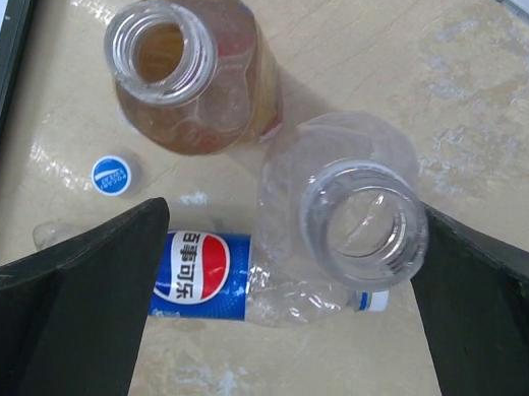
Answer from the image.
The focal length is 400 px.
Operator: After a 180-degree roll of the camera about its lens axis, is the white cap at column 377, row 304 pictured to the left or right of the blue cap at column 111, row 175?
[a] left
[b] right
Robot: a
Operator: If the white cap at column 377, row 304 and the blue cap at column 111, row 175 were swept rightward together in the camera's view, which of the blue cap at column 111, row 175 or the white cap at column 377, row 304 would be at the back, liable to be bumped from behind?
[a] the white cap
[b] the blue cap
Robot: b
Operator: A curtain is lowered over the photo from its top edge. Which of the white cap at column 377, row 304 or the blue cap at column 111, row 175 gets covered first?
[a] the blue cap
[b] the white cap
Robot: a
